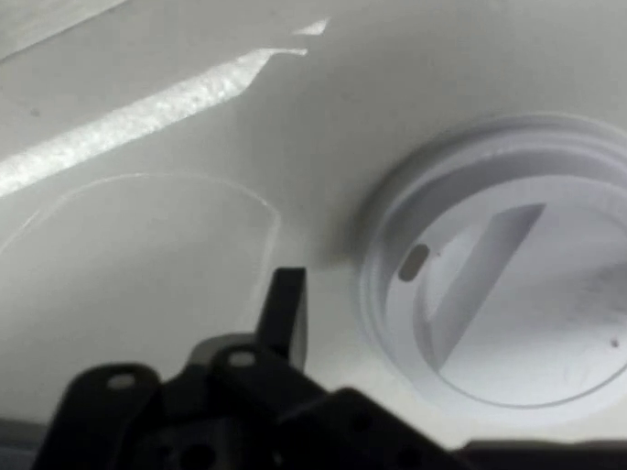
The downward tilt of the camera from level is 62°.
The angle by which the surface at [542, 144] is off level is 63°.
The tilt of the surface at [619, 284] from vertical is 88°.
